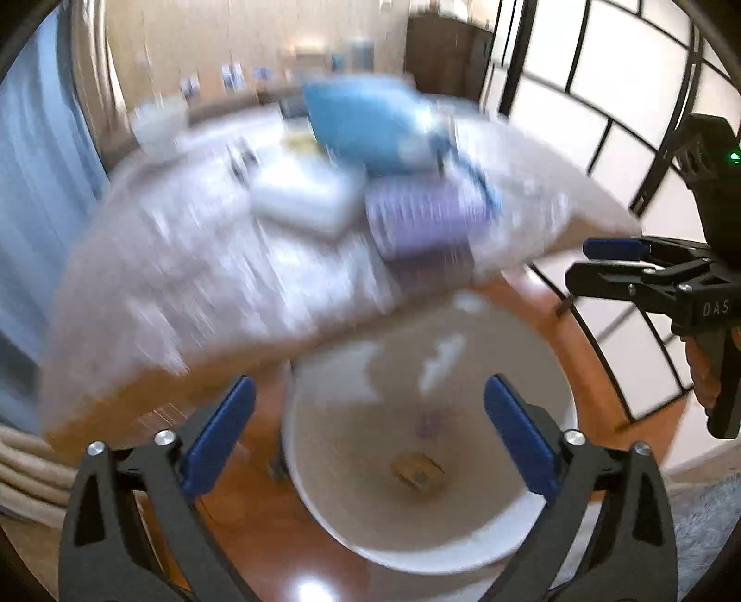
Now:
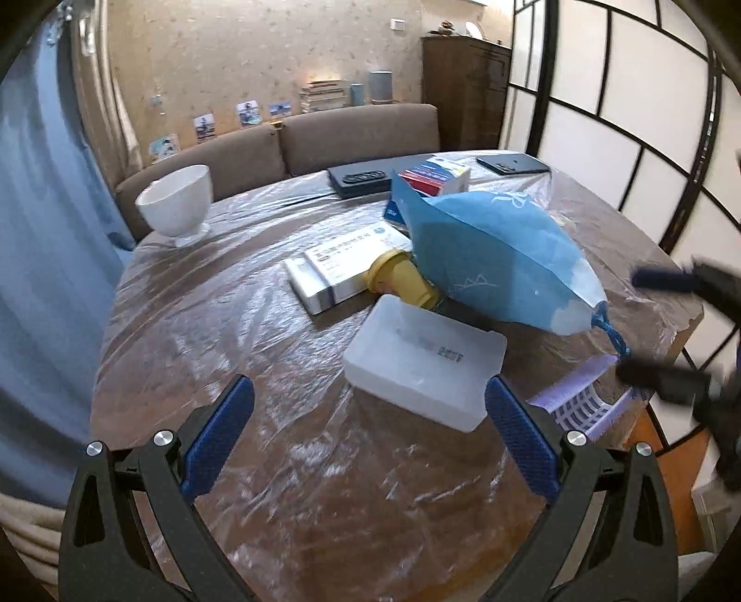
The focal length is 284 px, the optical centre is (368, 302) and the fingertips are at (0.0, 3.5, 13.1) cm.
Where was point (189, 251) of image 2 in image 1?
[164, 163]
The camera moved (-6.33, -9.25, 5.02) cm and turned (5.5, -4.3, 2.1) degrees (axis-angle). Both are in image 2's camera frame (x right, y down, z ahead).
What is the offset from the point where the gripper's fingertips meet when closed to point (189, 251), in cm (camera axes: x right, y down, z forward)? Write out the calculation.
Same point in image 1: (164, 163)
Lens distortion: too large to triangulate
Depth by eye ≈ 25.0 cm
Right of the camera ≈ -18.7 cm
Down from the camera ≈ -5.2 cm
From the fingertips = (right, down, depth) - fingertips = (-18.7, -5.2, 25.0) - (0.0, 3.5, 13.1) = (-18.7, -8.7, 11.9) cm
Is that point where the fingertips would close? no
